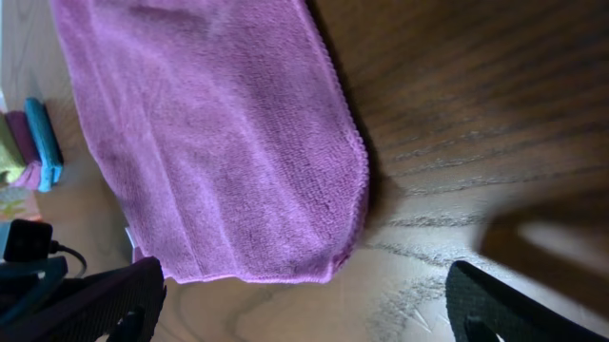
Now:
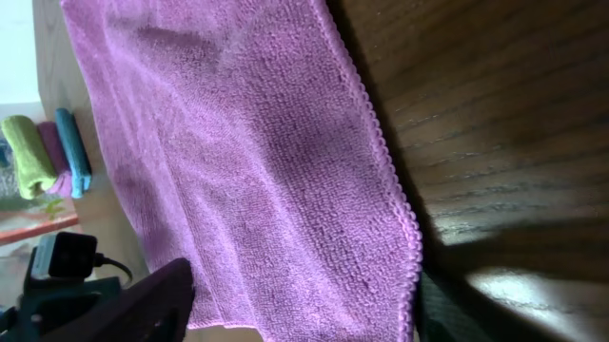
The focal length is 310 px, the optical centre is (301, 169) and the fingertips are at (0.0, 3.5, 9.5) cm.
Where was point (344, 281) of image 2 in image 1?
[310, 205]
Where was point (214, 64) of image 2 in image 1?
[204, 33]
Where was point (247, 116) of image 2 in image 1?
[234, 73]
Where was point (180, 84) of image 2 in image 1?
[171, 51]
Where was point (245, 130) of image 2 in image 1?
[229, 86]
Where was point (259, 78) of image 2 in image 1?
[244, 42]
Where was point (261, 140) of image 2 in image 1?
[244, 92]
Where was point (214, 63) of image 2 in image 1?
[204, 32]
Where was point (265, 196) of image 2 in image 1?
[245, 147]
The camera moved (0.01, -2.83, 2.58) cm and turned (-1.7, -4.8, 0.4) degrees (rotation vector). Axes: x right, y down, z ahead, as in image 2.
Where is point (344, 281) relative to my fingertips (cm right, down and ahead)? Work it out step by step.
Same point in image 1: (310, 205)
Lens distortion: small
With the camera's turn undone = (310, 205) rotated by (1.7, 4.8, -0.4) degrees = (336, 196)
Shift in y = 196 - 281 = -85 px
Pixels from centre = 196 - 169 = 27 px
Depth = (focal length * move down - pixels from centre * move ahead) / shift = (310 * (-2.83) - 27 * 2.58) / (-85) = (-877.3 - 69.66) / (-85) = -946.96 / (-85) = 11.1 cm
Right of the camera = (x - centre x) * depth / focal length = (344 - 301) * 11.1 / 310 = 1.5 cm
Down from the camera = (y - centre y) * depth / focal length = (281 - 169) * 11.1 / 310 = 4.0 cm
Offset = (right, down, depth) - fingertips = (1.5, 4.0, 11.1) - (0.0, 3.5, 9.5) = (1.5, 0.5, 1.6) cm
If I closed now, would that point be between the fingertips? maybe
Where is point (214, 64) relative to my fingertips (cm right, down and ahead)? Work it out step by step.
Same point in image 1: (204, 33)
Lens distortion: small
With the camera's turn undone = (204, 33) rotated by (1.7, 4.8, -0.4) degrees = (230, 26)
Shift in y = 26 - 64 = -38 px
Pixels from centre = 26 - 169 = -143 px
Depth = (focal length * move down - pixels from centre * move ahead) / shift = (310 * (-2.83) - (-143) * 2.58) / (-38) = (-877.3 - (-368.94)) / (-38) = -508.36 / (-38) = 13.4 cm
Right of the camera = (x - centre x) * depth / focal length = (214 - 301) * 13.4 / 310 = -3.8 cm
Down from the camera = (y - centre y) * depth / focal length = (64 - 169) * 13.4 / 310 = -4.5 cm
Offset = (right, down, depth) - fingertips = (-3.8, -4.5, 13.4) - (0.0, 3.5, 9.5) = (-3.8, -8.0, 3.9) cm
If I closed now, would that point be between the fingertips? no
